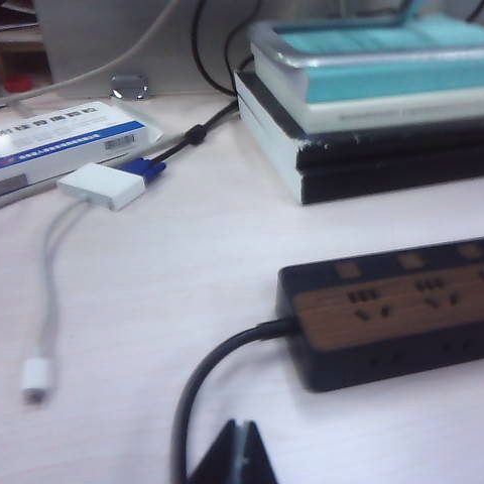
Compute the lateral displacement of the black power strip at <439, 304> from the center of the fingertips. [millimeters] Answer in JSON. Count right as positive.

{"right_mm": 92}

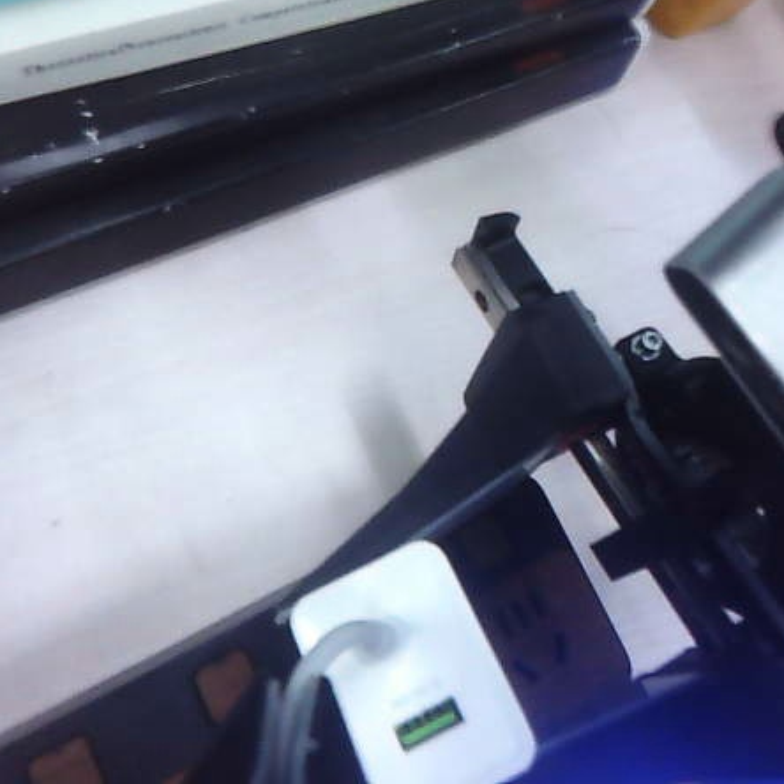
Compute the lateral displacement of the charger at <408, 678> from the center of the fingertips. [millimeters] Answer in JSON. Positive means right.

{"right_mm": 16}

